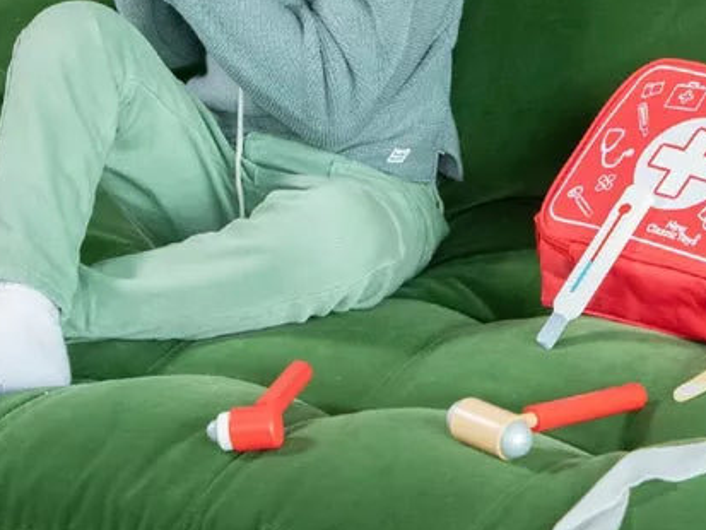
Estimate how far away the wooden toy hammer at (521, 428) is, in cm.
267.3
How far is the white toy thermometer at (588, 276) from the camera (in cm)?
288.2
